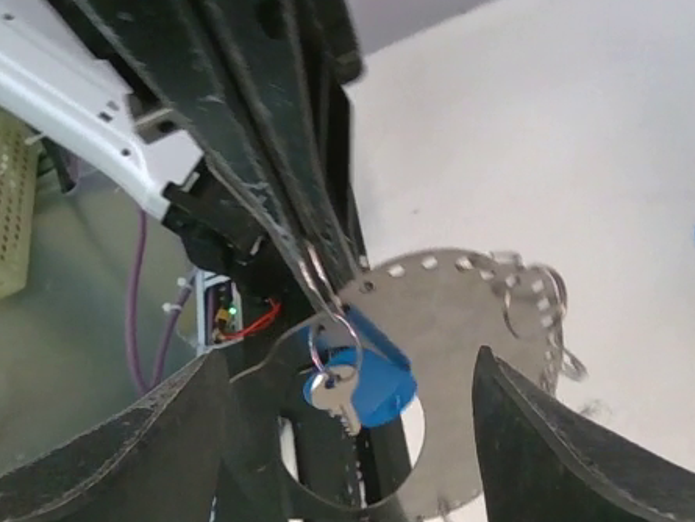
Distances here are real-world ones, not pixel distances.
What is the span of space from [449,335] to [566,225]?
0.367 metres

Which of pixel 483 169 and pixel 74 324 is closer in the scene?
pixel 483 169

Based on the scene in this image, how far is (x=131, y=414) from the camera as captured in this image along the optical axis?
0.104 meters

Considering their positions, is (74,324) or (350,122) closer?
(350,122)

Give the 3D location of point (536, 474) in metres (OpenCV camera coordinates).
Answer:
(0.027, 0.030, 0.094)

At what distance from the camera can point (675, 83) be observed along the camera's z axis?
21.88 inches

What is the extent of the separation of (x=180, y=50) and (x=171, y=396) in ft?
0.295

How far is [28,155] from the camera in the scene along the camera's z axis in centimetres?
83.8

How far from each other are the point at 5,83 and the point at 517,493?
1.469ft

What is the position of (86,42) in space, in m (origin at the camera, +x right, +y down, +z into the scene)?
(-0.071, -0.059, 0.187)

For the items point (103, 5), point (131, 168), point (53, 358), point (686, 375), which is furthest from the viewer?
point (53, 358)

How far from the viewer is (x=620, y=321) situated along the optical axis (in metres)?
0.461

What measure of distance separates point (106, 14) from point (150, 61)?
0.045 feet

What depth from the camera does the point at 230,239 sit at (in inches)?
18.77

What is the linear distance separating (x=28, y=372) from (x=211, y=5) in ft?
1.934

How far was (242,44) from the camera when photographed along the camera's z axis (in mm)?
165

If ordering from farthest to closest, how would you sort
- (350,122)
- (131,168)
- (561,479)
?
(131,168), (350,122), (561,479)

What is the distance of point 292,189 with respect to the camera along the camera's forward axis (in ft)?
0.580

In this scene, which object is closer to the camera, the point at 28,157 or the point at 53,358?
the point at 53,358

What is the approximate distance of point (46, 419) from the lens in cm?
60.9

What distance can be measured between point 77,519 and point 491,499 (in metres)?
0.081

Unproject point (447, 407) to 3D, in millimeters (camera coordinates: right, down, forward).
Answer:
(28, 41, 188)

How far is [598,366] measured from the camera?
17.69 inches
